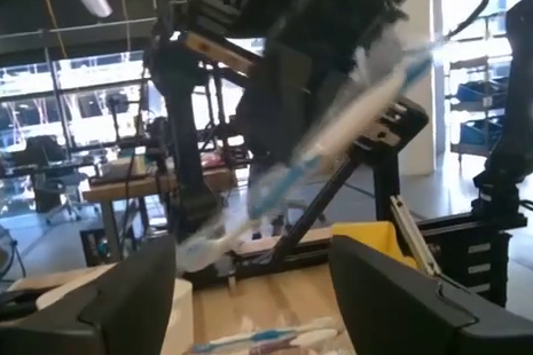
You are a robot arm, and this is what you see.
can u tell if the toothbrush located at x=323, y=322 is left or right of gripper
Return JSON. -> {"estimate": "right"}
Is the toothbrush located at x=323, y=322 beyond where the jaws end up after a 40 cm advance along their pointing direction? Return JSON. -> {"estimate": false}
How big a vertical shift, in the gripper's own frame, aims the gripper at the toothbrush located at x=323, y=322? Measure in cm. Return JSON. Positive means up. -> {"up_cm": -29}
